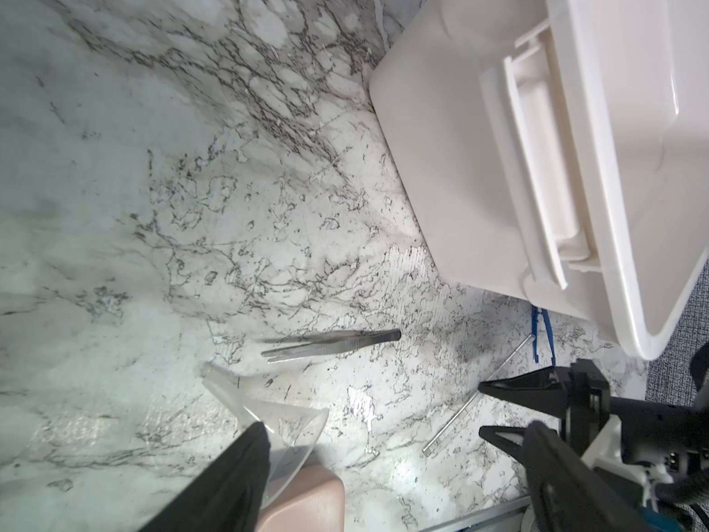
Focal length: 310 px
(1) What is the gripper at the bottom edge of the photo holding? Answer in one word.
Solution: Nothing
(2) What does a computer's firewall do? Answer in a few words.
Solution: Blocks unwanted network traffic
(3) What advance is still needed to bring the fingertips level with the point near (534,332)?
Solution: 25.6cm
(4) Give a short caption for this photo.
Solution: Tweezers and white bin on marbled table
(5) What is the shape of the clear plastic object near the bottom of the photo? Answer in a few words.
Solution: Like a cone, or funnel-shaped
